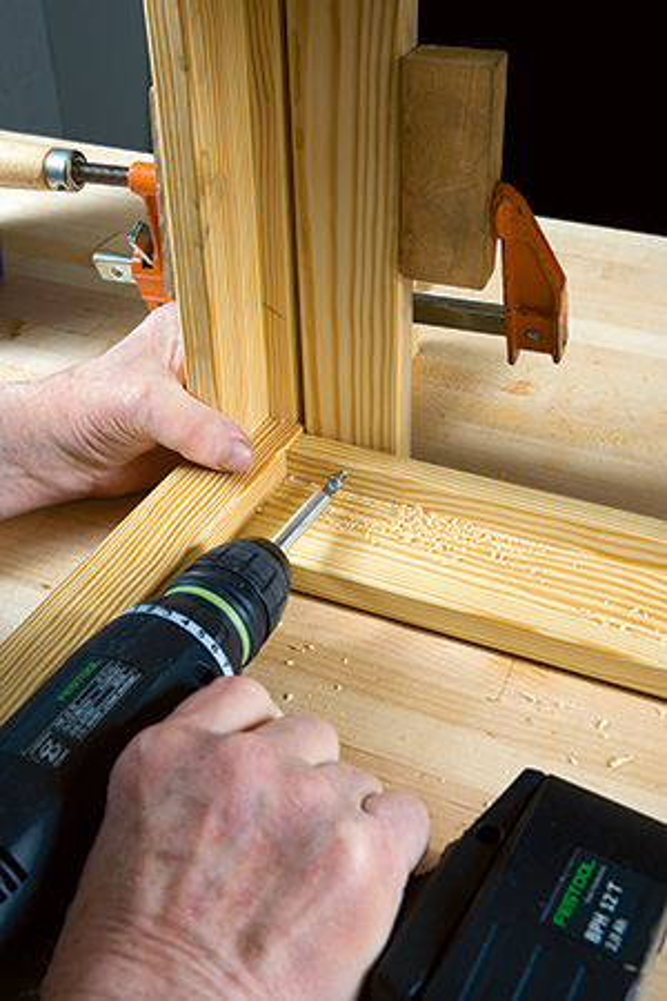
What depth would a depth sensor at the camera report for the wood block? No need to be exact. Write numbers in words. thirty-one inches
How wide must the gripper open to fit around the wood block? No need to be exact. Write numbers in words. two inches
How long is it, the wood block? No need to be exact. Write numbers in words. five inches
